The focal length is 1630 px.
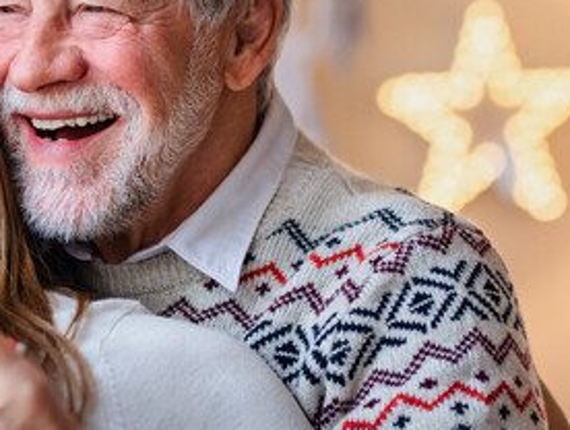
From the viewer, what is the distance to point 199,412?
4.00 ft

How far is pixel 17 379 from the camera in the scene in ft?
3.35

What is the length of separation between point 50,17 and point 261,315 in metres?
0.35

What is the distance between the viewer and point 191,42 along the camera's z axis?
169 cm

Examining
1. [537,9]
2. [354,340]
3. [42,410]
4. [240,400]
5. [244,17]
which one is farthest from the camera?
[537,9]

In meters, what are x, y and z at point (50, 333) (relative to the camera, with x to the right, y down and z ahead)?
(-0.17, 0.09, 1.20)

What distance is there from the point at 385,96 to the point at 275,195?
2.95 m

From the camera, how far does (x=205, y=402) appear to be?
4.01 ft

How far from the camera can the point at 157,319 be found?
125 cm

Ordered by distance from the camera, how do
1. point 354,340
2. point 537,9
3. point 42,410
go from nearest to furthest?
point 42,410 < point 354,340 < point 537,9

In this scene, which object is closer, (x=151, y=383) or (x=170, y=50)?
(x=151, y=383)

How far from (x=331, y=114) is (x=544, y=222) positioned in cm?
67

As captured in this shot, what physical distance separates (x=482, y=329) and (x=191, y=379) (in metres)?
0.34

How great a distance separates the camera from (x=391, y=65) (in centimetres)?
460

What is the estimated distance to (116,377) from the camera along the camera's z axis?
1.19 m

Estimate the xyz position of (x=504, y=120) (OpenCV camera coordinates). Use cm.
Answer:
(61, -26, 460)

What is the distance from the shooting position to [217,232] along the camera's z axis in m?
1.62

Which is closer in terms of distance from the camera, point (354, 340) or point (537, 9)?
point (354, 340)

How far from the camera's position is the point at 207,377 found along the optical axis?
1227 mm

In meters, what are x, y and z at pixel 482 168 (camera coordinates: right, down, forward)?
(0.55, -0.13, 4.60)

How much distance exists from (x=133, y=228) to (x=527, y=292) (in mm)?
3145

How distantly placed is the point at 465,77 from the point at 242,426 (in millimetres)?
3427
